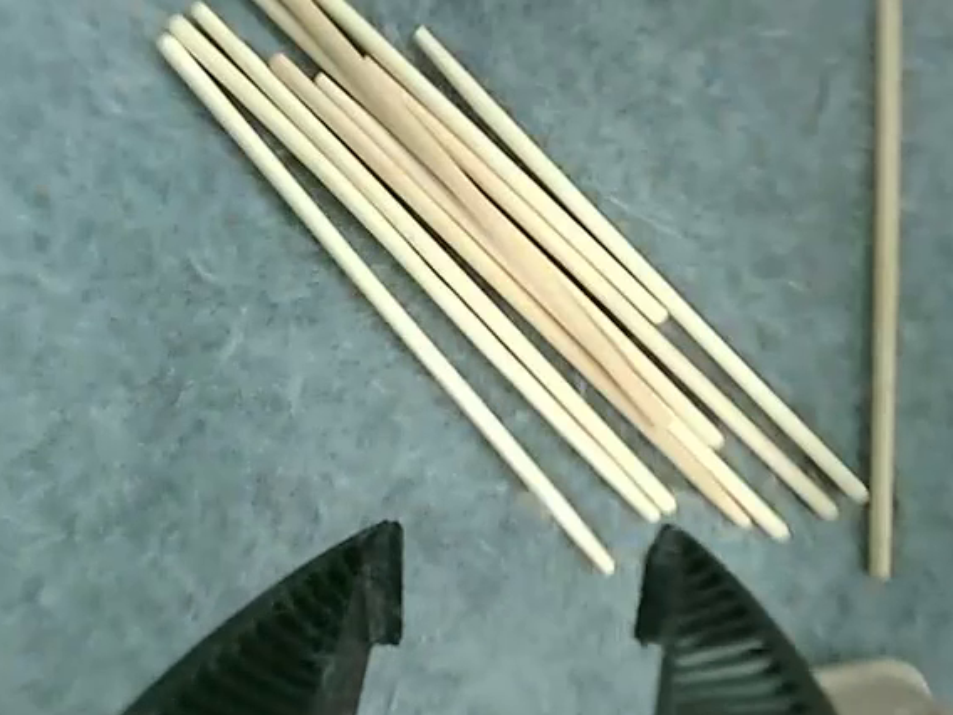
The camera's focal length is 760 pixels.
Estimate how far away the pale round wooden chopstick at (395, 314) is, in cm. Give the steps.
Actual size ~ 21.7 cm
Opposite edges: (161, 36), (611, 571)
Apparent size = sqrt((611 - 161)**2 + (571 - 36)**2) = 699 px
Depth = focal length * actual size / apparent size = 760 * 21.7 / 699 = 23.6 cm
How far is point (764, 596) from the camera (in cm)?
27.1
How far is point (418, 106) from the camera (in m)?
0.23
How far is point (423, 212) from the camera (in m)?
0.24
